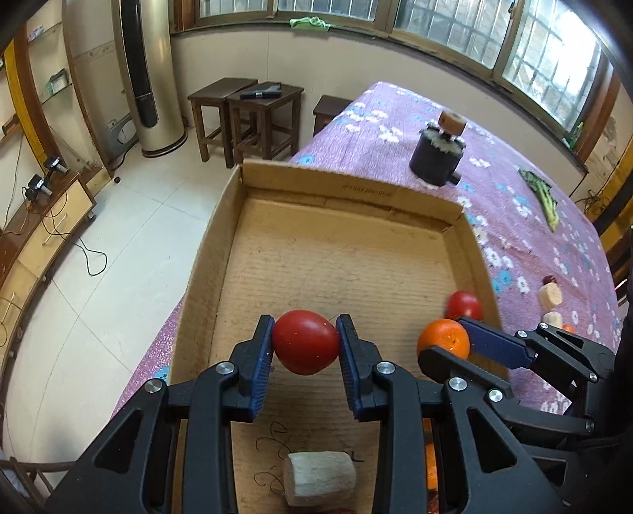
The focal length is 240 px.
Input: Is the red tomato at (306,341) narrow enough to fit between gripper fingers opened all the way to 6 cm?
Output: yes
Input: quick depth q: does the red tomato at (306,341) need to go farther from the cam or closer to the cam to get to the shallow cardboard tray at (328,243)?
Output: farther
Input: In the displayed image, does the red tomato at (306,341) lie down or up relative to the shallow cardboard tray at (328,243)?
Output: down
